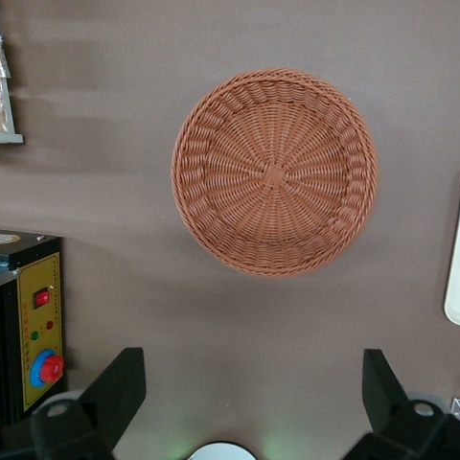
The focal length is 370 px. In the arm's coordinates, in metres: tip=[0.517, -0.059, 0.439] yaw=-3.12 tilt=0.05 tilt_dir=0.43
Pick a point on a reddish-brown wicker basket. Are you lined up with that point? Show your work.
Reddish-brown wicker basket: at (274, 168)
Going straight down, the gripper lands at: (287, 217)
Error right in the image ~ -0.018 m
Error up in the image ~ 0.076 m
Image right, in the arm's axes = (cos(yaw), sin(yaw)) = (cos(-3.12), sin(-3.12)) = (-1.000, -0.022)
Image up, in the arm's axes = (-sin(yaw), cos(yaw)) = (0.022, -1.000)
Move = error right * image right + error up * image up = -0.018 * (-1.000, -0.022) + 0.076 * (0.022, -1.000) = (0.020, -0.076) m
Goal = tip + move = (0.517, -0.059) + (0.020, -0.076) = (0.537, -0.135) m
Length of the move = sqrt(0.020**2 + (-0.076)**2) = 0.079 m
Lined up (within 0.02 m)? 0.079 >= 0.02, so no
